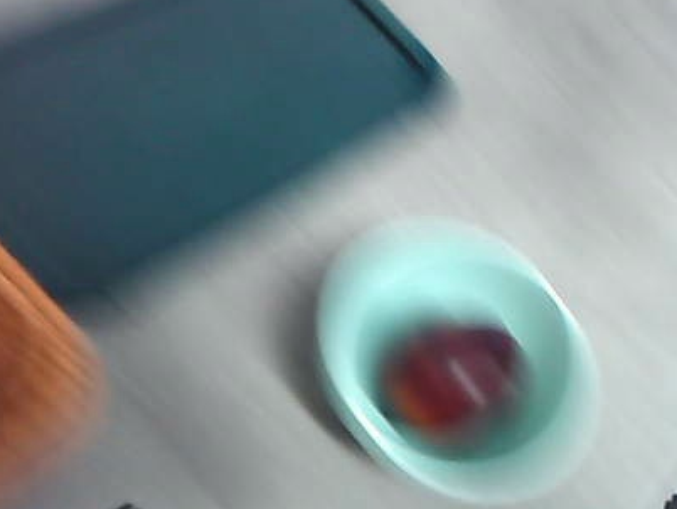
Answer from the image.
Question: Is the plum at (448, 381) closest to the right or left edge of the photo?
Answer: right

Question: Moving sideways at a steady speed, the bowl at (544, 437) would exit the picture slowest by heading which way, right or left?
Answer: left

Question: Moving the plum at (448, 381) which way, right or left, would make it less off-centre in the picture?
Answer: left

